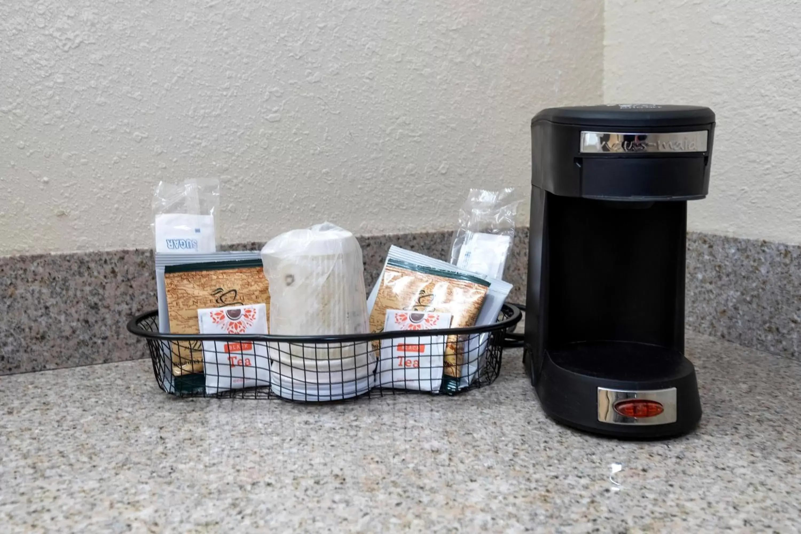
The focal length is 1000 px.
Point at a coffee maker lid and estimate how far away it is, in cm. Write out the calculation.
Position in the image: (627, 115)
Opposite edges: (534, 115), (714, 115)
Apparent size = 714 - 534 = 180 px
Physical size ≈ 11.8 cm
Distance = focal length × physical size / apparent size = 1000 × 11.8 / 180 = 65.6 cm
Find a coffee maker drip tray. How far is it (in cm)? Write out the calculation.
Position in the image: (621, 362)
Opposite edges: (549, 355), (691, 366)
Apparent size = √((691 - 549)² + (366 - 355)²) = 142 px
Physical size ≈ 10.2 cm
Distance = focal length × physical size / apparent size = 1000 × 10.2 / 142 = 71.8 cm
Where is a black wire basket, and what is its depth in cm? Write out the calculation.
Position in the image: (326, 362)
Opposite edges: (153, 365), (499, 358)
Apparent size = √((499 - 153)² + (365 - 358)²) = 346 px
Physical size ≈ 26.2 cm
Distance = focal length × physical size / apparent size = 1000 × 26.2 / 346 = 75.7 cm
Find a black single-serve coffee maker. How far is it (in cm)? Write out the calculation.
Position in the image: (613, 265)
Opposite edges: (608, 433), (617, 106)
Apparent size = √((617 - 608)² + (433 - 106)²) = 327 px
Physical size ≈ 23.4 cm
Distance = focal length × physical size / apparent size = 1000 × 23.4 / 327 = 71.6 cm
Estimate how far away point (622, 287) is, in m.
0.762
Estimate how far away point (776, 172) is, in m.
0.819
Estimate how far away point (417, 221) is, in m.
0.935
